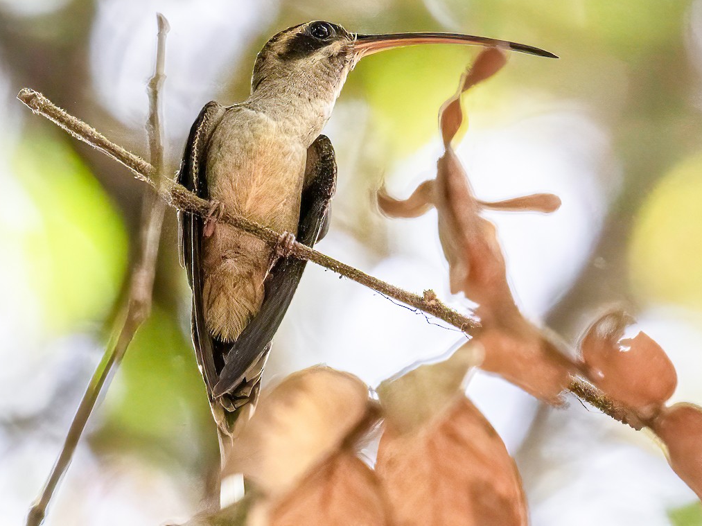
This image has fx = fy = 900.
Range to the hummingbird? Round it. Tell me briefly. 18 cm.
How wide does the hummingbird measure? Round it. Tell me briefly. I'd say 3 cm.
